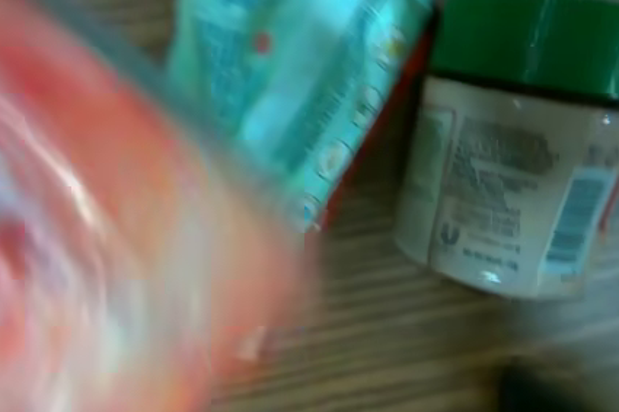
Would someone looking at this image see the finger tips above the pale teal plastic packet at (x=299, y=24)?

no

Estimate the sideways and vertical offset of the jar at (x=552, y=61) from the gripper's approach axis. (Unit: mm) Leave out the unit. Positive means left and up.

-64, 55

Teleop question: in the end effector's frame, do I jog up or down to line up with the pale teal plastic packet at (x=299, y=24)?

up

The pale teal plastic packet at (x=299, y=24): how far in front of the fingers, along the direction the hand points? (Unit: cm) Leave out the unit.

6.6

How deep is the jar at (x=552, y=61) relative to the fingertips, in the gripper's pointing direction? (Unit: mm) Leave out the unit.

54

